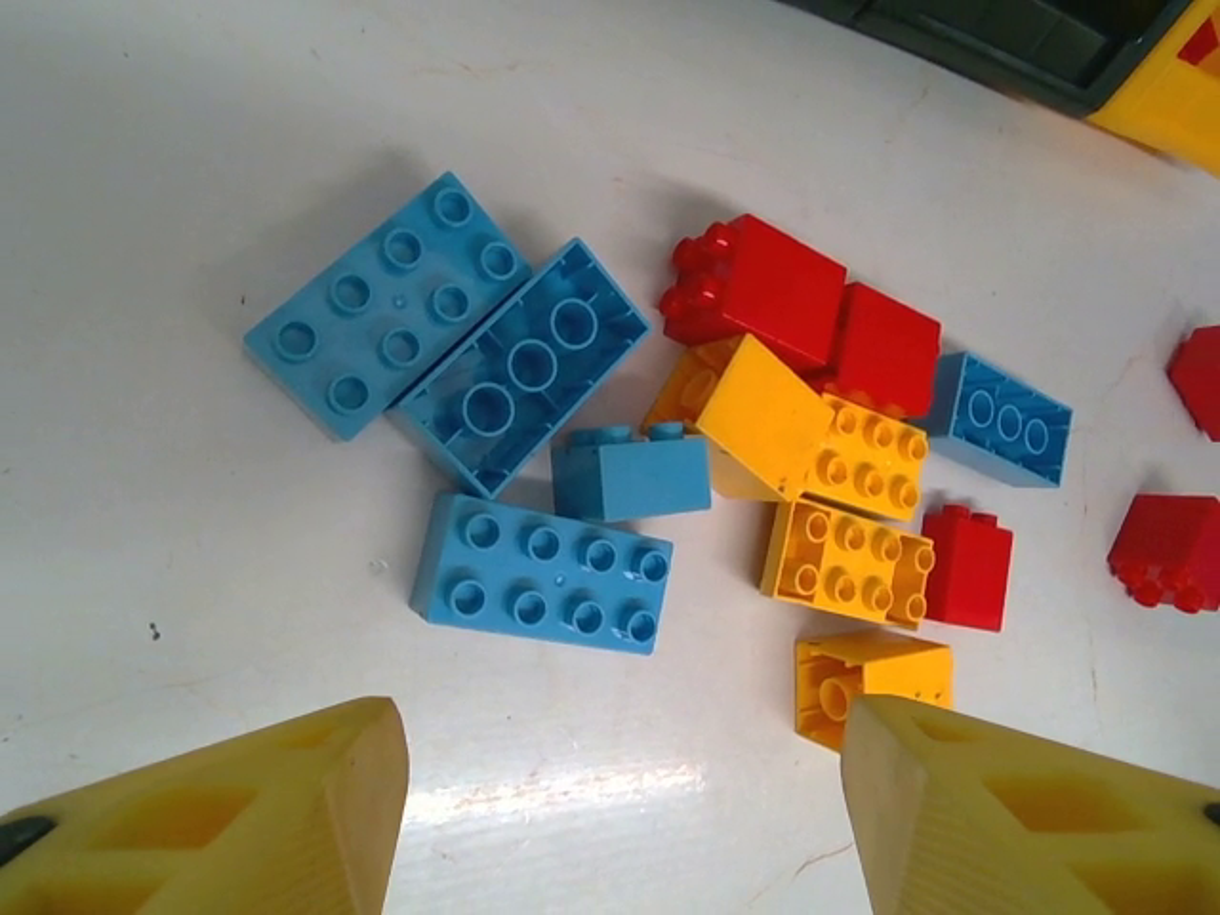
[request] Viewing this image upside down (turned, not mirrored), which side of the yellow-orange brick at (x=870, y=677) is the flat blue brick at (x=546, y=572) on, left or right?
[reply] right
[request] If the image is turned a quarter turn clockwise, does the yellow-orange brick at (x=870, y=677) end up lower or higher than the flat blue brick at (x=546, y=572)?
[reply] lower
